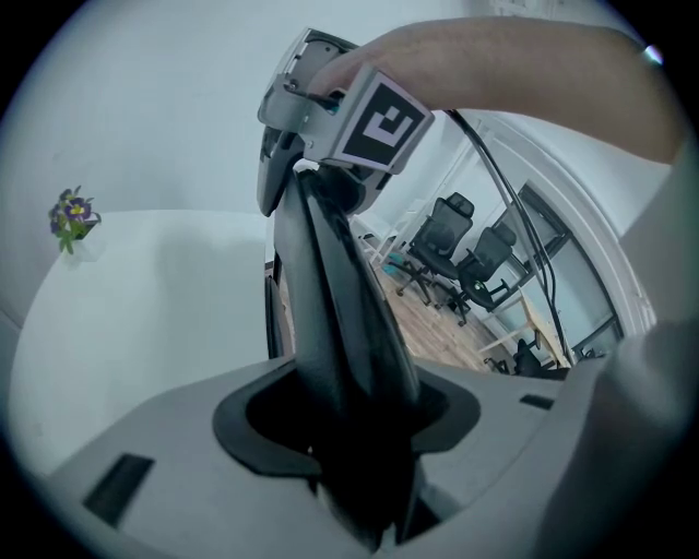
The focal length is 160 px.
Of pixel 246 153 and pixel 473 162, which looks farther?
pixel 473 162

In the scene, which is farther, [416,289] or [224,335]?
[416,289]

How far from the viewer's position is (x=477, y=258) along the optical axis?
4.316ft

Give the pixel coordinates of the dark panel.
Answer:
(339, 318)

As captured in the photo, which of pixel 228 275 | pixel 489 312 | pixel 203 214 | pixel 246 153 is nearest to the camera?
pixel 228 275

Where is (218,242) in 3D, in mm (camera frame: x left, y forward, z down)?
(278, 300, -73)

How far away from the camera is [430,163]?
5.961 feet

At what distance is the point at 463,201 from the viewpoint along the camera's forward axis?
155.5 cm

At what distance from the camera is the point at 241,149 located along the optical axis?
533mm

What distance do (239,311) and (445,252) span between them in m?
2.057

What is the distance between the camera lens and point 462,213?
1.607 meters

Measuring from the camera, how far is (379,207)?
182.5 cm

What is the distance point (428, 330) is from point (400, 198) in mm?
1667

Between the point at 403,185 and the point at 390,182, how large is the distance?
34.5 centimetres

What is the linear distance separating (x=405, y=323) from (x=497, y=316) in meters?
2.037

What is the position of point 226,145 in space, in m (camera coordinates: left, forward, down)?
(0.498, 0.476, -0.542)

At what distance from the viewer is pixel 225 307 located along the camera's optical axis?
0.223 m

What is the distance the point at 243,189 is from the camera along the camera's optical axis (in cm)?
67.8
